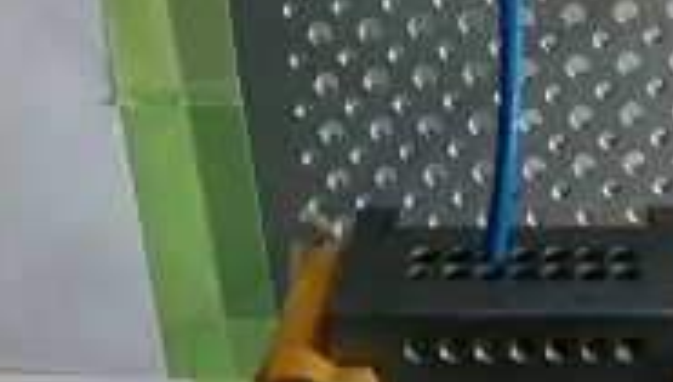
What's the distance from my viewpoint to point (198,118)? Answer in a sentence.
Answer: I'd say 17.9 in.
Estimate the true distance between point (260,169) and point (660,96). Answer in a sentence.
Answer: It's about 6.4 in.
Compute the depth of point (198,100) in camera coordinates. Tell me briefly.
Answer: Close to 17.8 in.
